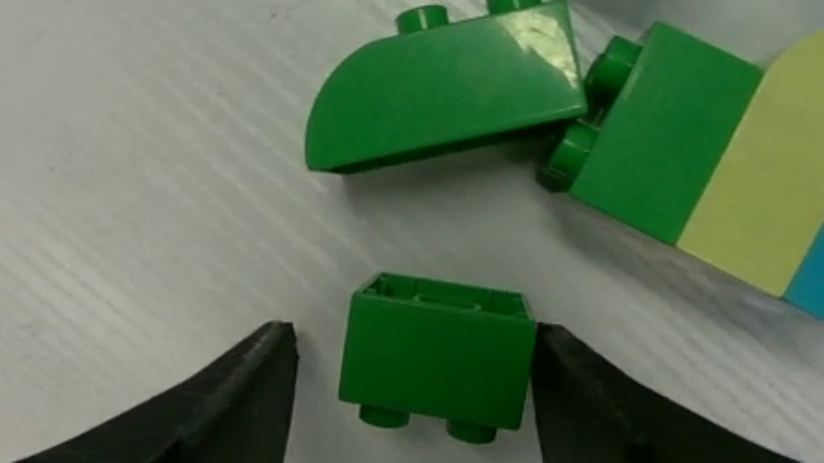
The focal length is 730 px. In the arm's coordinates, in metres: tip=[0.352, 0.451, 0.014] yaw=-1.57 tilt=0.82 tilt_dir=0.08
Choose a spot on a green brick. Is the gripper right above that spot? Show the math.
Green brick: pixel (439, 350)
Going straight down, the gripper lands at: (410, 339)
Error right in the image ≈ 0.008 m
Error up in the image ≈ 0.003 m
Image right, in the arm's axes = (cos(yaw), sin(yaw)) = (cos(-1.57), sin(-1.57)) = (0.001, -1.000)
Image up, in the arm's axes = (-sin(yaw), cos(yaw)) = (1.000, 0.001)
Move = error right × image right + error up × image up = 0.008 × (0.001, -1.000) + 0.003 × (1.000, 0.001) = (0.003, -0.008) m
New position = tip + move = (0.352, 0.451) + (0.003, -0.008) = (0.355, 0.443) m
Length of the move = √(0.003² + (-0.008)²) = 0.009 m
Lined up (within 0.02 m)? 0.009 < 0.02, so yes
